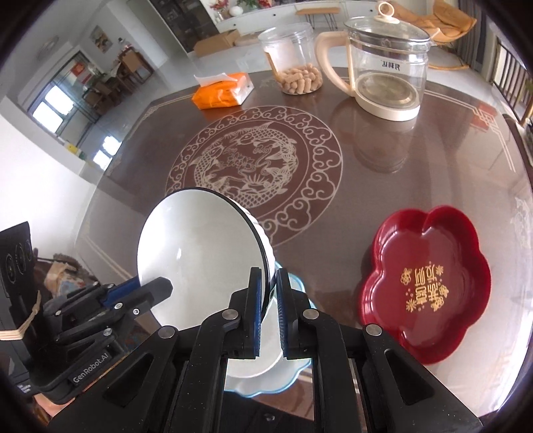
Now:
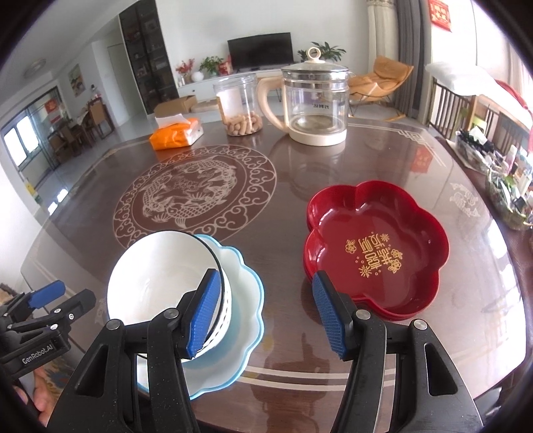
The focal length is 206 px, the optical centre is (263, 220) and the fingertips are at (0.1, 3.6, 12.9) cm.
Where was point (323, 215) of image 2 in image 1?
[389, 237]
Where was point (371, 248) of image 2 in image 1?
[423, 281]
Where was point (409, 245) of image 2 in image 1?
[458, 283]
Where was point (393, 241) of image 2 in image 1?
[445, 276]
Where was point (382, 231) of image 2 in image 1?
[439, 263]
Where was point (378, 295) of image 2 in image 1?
[413, 331]
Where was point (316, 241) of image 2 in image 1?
[376, 268]
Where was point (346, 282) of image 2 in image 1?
[392, 314]
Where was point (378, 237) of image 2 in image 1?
[434, 269]
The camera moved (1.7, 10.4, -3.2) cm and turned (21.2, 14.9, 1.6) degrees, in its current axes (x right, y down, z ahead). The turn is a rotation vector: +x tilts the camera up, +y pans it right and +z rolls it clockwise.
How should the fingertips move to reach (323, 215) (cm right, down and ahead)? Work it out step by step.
In image 1: (389, 237)
Lens distortion: large, but it has little effect on this depth
With the camera's turn undone = (389, 237) rotated by (-21.2, -14.9, -1.6) degrees = (333, 310)
Disparity in y = 310 - 215 = 95 px
Pixels from centre = 310 - 220 = 90 px
Depth = (focal length * move down - pixels from centre * move ahead) / disparity = (206 * 10.4 - 90 * (-3.2)) / 95 = (2142.4 - (-288)) / 95 = 2430.4 / 95 = 25.6 cm
Right of the camera = (x - centre x) * depth / focal length = (323 - 263) * 25.6 / 206 = 7.5 cm
Down from the camera = (y - centre y) * depth / focal length = (215 - 220) * 25.6 / 206 = -0.6 cm
From the fingertips = (right, down, depth) - fingertips = (7.5, -0.6, 25.6) - (0.1, 3.6, 12.9) = (7.4, -4.2, 12.7) cm
Between the fingers? no
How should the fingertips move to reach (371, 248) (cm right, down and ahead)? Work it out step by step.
In image 1: (423, 281)
Lens distortion: too large to triangulate
Depth ~ 21.8 cm
Right of the camera ~ 12.7 cm
Down from the camera ~ 3.4 cm
From the fingertips = (right, down, depth) - fingertips = (12.7, 3.4, 21.8) - (0.1, 3.6, 12.9) = (12.6, -0.2, 8.9) cm
Between the fingers? no
